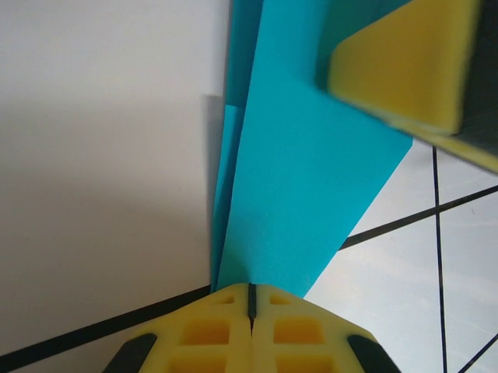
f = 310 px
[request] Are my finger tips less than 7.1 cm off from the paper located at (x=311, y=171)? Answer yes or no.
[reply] yes
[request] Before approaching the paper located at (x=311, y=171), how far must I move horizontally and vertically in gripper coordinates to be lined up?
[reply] right: 2.1 cm and up: 3.0 cm
